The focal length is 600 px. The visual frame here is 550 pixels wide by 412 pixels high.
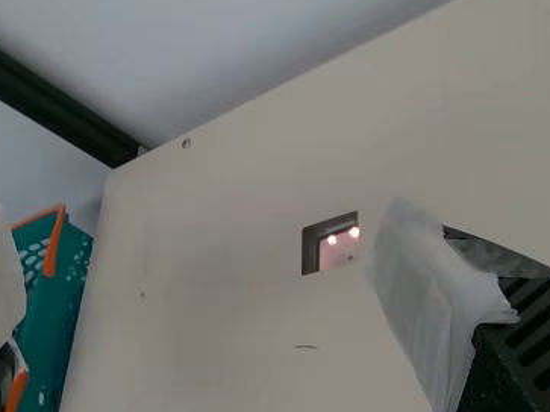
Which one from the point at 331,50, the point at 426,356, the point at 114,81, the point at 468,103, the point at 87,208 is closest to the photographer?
the point at 426,356

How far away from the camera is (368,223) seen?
53.5cm

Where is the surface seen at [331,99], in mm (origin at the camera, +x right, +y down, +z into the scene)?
(57, -111, 636)

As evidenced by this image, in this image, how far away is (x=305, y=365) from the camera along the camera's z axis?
51.2 cm

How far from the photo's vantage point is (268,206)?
62.7cm

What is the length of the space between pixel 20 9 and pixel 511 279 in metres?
0.73

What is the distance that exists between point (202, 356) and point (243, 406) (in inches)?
3.16

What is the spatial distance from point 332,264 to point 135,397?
0.27 m

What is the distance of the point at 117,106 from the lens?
2.732ft

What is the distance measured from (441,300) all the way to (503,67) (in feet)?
1.55

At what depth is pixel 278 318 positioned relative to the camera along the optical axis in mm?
554

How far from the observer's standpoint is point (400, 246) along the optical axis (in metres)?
0.11

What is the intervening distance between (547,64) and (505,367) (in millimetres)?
470

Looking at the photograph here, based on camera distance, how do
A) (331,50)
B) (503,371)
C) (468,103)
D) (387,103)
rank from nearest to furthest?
(503,371), (468,103), (387,103), (331,50)

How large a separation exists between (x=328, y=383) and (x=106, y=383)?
0.31 m

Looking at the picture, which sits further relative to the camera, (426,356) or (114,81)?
(114,81)

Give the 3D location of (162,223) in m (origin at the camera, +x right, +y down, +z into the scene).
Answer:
(-0.140, 0.022, 0.734)

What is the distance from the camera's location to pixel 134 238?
0.76m

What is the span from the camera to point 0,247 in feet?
0.35

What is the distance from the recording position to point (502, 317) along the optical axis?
87mm

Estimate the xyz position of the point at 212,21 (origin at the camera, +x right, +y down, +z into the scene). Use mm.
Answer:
(-73, -212, 697)

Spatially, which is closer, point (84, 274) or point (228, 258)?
point (228, 258)

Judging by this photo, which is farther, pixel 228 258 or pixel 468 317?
pixel 228 258
